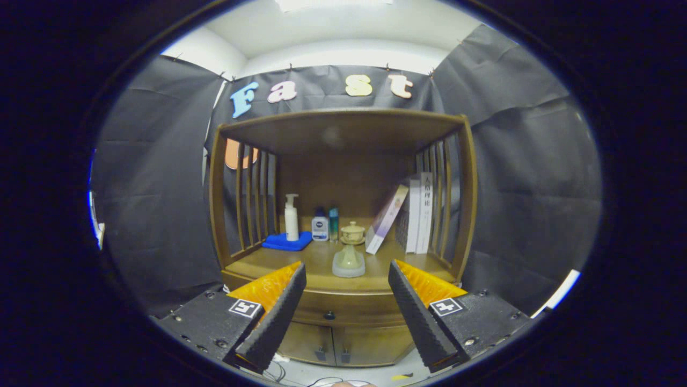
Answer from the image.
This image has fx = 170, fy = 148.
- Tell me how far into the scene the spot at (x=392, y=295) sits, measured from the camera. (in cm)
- 26.2 centimeters.
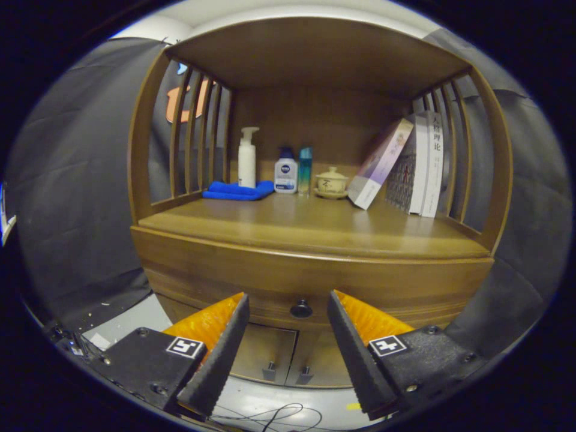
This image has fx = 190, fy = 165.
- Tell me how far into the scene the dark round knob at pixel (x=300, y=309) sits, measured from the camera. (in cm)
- 18.9 centimeters.
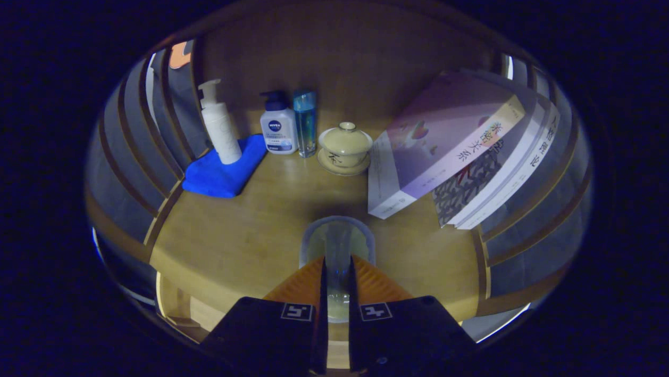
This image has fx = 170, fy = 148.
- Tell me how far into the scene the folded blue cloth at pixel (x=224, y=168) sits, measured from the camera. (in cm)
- 24.4 centimeters.
